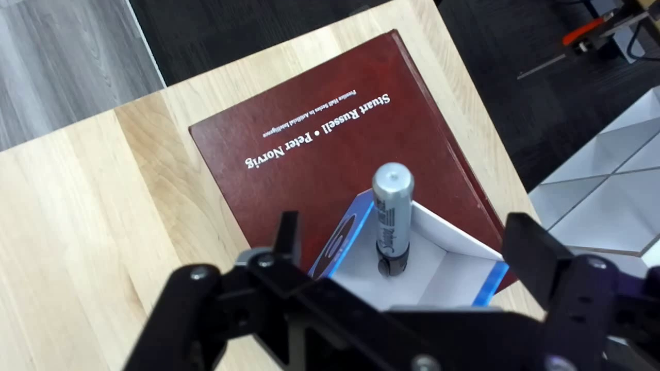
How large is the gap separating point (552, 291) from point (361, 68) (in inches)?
9.60

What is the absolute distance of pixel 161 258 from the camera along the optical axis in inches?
12.84

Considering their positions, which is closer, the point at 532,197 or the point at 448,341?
the point at 448,341

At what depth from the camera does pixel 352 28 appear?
1.196 feet

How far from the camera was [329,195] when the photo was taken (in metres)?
0.309

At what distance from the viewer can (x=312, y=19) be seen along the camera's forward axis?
125.9cm

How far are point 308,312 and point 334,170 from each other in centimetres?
22.8

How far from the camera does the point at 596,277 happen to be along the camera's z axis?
10.8cm

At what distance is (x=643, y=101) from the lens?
4.436ft

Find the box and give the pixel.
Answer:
(456, 232)

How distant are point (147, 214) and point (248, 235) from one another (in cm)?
9.9

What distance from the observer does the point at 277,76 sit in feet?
1.153

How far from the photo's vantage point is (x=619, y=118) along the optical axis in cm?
133.9

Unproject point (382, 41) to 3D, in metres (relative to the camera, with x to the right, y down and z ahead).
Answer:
(0.043, -0.125, 0.325)

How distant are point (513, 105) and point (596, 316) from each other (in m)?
1.421

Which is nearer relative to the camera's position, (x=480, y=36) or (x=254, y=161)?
(x=254, y=161)

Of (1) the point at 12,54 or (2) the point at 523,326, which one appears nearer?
(2) the point at 523,326

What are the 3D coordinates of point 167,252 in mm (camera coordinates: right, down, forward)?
(-142, 57, 327)

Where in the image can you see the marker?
[393, 211]

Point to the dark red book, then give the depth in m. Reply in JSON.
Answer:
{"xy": [309, 139], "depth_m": 0.312}
